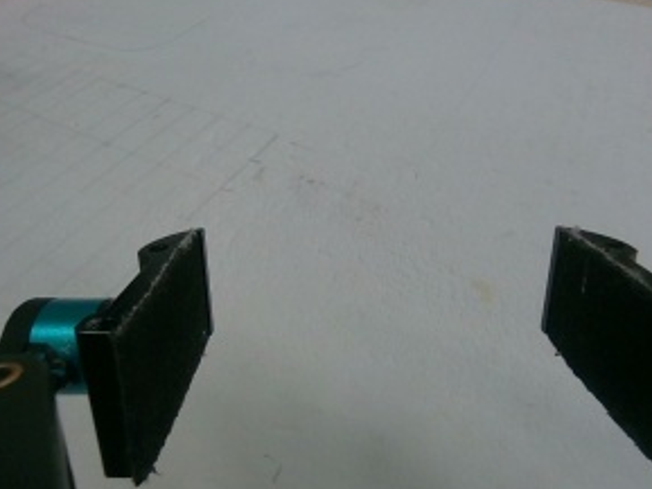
the spot at pixel (562,73) depth (from camera): 0.293 meters.
the spot at pixel (601,413) camera depth: 0.153 meters.
front-most of the spot at pixel (233,172), the spot at pixel (373,411): The spot at pixel (373,411).
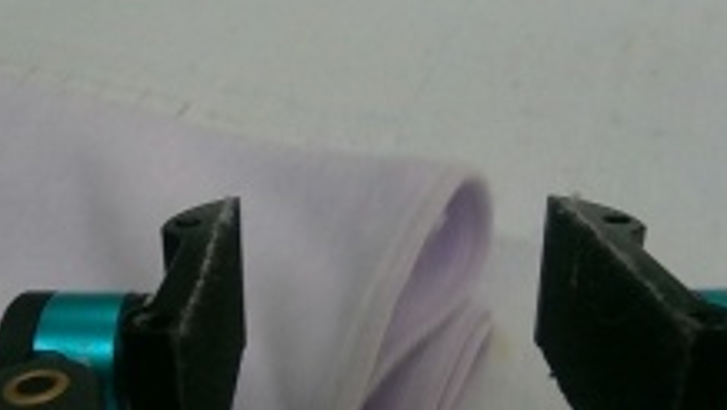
the spot at pixel (585,15) depth (from camera): 0.233 meters.
the spot at pixel (65,235) camera depth: 0.189 meters.
front-most of the spot at pixel (271,108), the spot at pixel (31,38): The spot at pixel (271,108).
